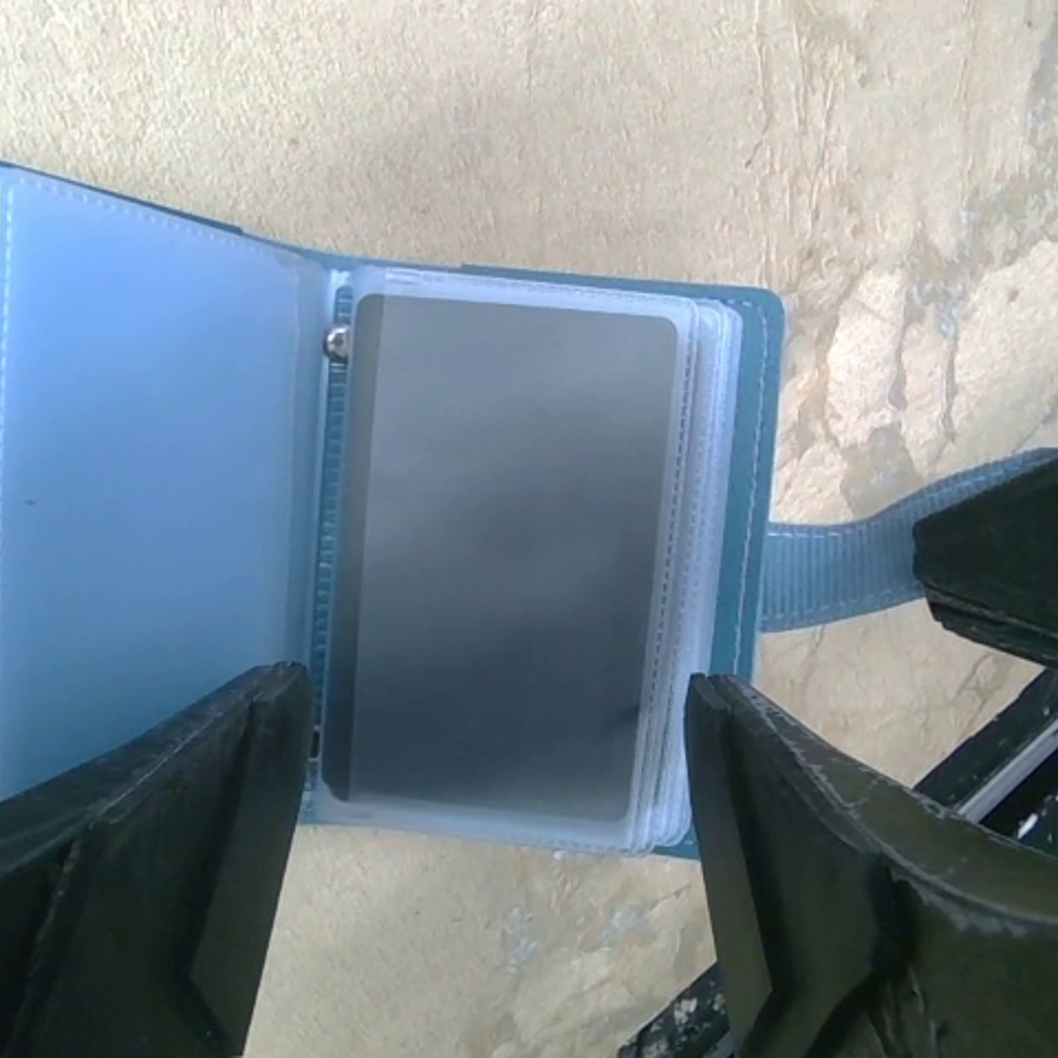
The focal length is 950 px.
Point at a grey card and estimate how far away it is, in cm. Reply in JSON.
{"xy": [514, 397], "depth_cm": 15.6}
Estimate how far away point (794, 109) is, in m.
0.214
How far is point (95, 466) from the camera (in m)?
0.123
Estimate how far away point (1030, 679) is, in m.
0.279
